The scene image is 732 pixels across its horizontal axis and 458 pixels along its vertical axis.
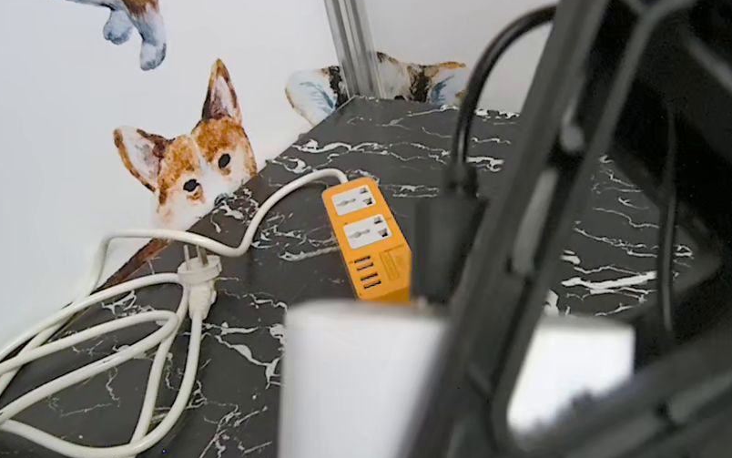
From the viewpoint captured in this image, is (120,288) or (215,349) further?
(120,288)

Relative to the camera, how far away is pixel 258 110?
71.5cm

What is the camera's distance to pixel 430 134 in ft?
2.18

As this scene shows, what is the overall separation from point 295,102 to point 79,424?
424 mm

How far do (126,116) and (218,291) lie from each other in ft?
0.60

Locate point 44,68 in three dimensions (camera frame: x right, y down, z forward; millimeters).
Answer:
(-252, -119, 538)

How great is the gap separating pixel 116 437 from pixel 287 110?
41.8 centimetres

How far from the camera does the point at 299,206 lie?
2.001 feet

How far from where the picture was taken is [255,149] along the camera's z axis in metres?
0.72

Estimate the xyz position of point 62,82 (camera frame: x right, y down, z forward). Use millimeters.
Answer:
(-244, -112, 550)

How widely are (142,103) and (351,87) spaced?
29.0 centimetres

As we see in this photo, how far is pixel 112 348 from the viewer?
0.50 m

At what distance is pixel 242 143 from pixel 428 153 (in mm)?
210

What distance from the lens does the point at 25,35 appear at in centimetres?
52.4

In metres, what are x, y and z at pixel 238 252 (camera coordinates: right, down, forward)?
(-0.103, 0.020, 0.541)

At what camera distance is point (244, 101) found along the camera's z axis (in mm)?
700

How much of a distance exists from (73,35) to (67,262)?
0.585ft

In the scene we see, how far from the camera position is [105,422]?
442 millimetres

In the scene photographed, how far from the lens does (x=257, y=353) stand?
460 millimetres
